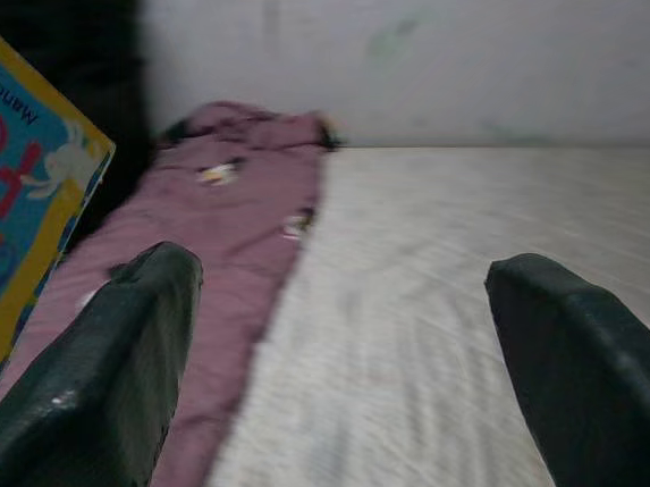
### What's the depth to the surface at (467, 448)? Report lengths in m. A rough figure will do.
0.47 meters

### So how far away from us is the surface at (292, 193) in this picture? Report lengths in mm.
968 millimeters

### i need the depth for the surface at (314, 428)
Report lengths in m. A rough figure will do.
0.50 meters

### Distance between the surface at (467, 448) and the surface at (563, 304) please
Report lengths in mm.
460 millimeters

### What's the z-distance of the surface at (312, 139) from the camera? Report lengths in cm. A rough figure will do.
120 centimeters

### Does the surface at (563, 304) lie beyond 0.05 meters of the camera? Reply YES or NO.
YES

